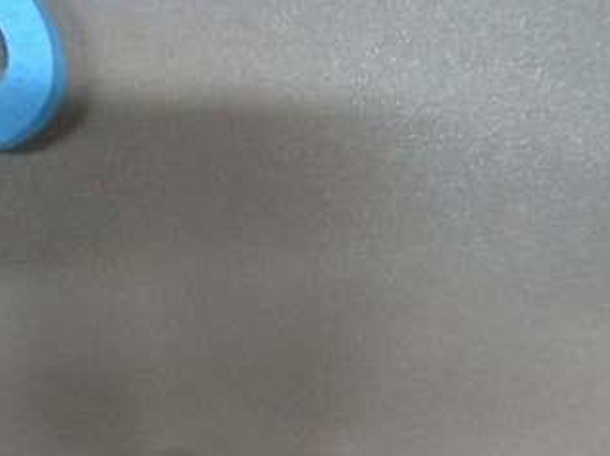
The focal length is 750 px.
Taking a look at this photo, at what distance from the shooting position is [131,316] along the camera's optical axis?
0.142 meters

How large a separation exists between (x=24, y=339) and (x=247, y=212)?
0.050 m

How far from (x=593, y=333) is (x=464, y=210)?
3.6cm

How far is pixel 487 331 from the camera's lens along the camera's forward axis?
0.145 m

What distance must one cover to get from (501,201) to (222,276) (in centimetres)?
5.4

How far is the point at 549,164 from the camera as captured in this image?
0.141 meters

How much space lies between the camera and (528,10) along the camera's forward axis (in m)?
0.138

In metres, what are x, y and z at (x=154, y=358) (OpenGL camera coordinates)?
(-0.029, -0.026, -0.143)

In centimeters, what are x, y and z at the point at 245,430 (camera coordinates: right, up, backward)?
(-1.2, -4.0, -14.5)

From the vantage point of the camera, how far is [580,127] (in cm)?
14.1

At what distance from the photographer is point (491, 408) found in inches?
5.76

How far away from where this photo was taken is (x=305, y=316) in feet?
0.469

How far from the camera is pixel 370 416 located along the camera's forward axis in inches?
5.73

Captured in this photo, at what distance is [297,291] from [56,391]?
0.051 metres

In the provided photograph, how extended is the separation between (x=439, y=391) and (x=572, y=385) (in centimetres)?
2.6

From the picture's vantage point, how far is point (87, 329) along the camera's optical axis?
141 millimetres

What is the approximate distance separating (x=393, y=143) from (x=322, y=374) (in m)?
0.046

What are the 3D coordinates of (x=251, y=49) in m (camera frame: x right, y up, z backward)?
(-0.010, 0.032, -0.137)
